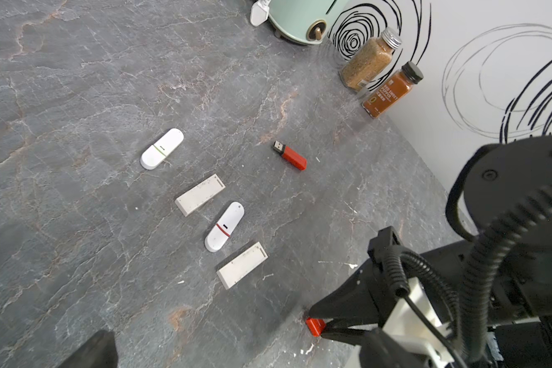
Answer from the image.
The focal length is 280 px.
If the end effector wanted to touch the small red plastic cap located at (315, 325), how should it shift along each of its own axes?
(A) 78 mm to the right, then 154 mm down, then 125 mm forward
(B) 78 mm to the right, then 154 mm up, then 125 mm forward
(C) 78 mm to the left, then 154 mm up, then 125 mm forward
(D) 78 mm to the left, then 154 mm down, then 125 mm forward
(A) 78 mm to the right, then 154 mm down, then 125 mm forward
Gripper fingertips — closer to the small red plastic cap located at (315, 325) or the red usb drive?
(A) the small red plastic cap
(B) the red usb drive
(A) the small red plastic cap
